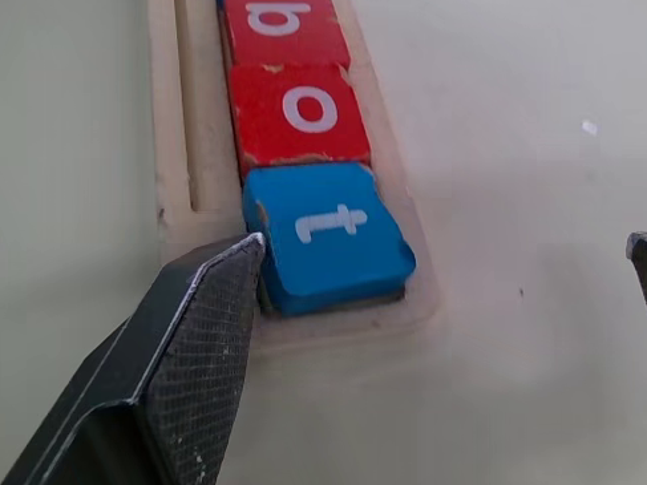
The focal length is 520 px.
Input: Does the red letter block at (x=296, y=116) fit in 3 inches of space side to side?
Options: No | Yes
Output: Yes
